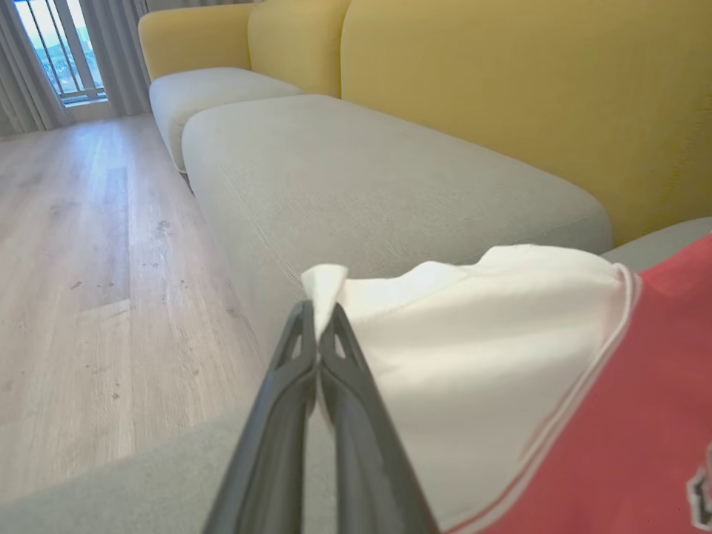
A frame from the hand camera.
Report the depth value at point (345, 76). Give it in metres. 1.345 metres
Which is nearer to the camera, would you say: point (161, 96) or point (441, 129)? Point (441, 129)
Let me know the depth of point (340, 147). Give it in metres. 0.747 metres
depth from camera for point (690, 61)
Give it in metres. 0.535 metres
